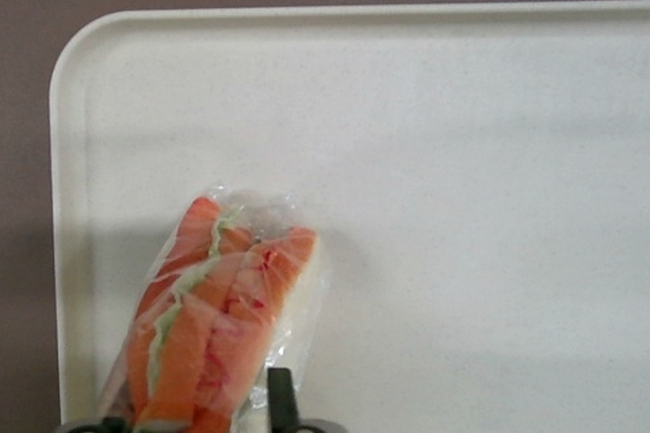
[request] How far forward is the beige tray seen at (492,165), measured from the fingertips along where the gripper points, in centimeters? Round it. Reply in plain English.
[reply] The gripper's remaining advance to be level with the beige tray seen at (492,165) is 6 centimeters.
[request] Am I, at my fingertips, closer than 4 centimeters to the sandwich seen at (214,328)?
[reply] Yes.
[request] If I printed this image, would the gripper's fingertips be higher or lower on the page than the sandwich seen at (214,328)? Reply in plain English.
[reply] In the image, the gripper's fingertips appear lower than the sandwich seen at (214,328).
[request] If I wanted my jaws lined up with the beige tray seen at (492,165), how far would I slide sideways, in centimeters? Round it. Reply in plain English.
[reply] Taken left-right from the claw, the beige tray seen at (492,165) is located 11 centimeters right.
